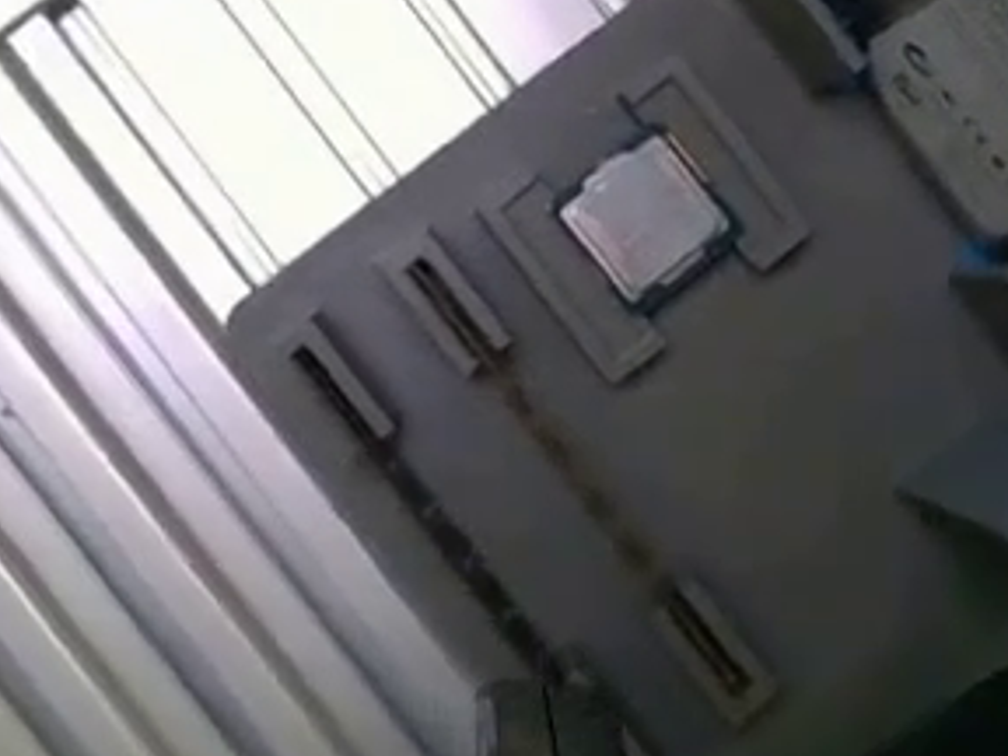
Determine the physical width of the processor chip seen at (x=642, y=211). I need it in cm.
3.3 centimetres
What's the camera's distance to the processor chip seen at (x=642, y=211), in cm?
34.8 centimetres
